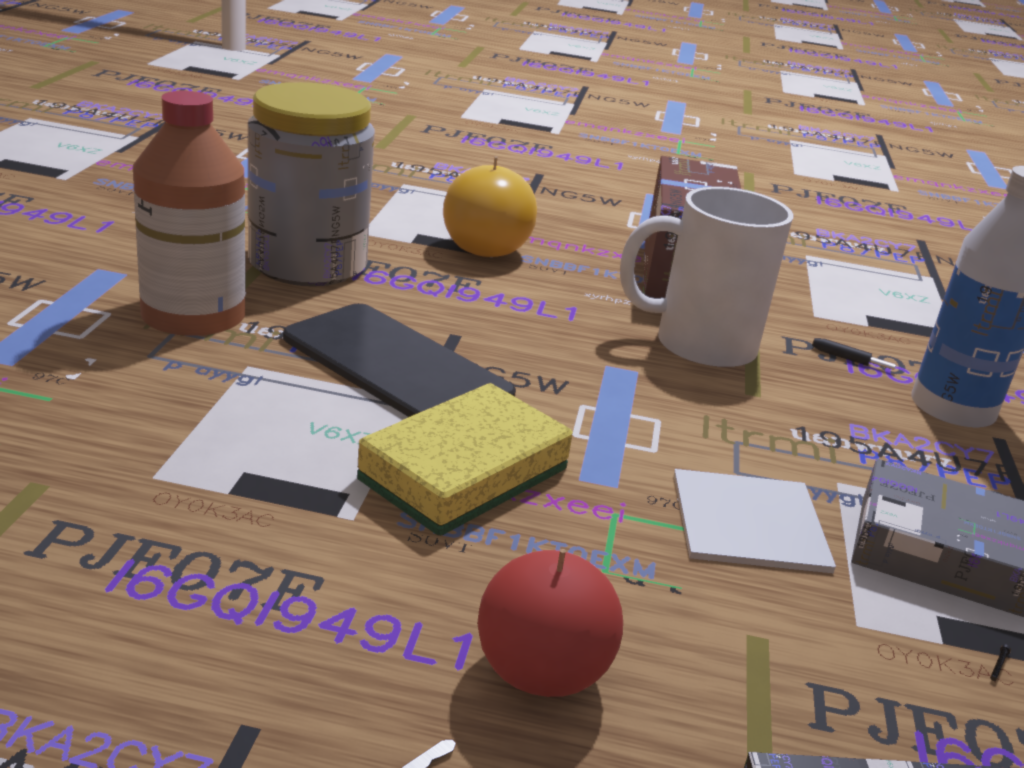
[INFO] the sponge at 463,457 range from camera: 57 cm
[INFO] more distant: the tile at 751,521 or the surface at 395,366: The surface at 395,366
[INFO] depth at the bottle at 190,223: 67 cm
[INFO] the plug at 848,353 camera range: 78 cm
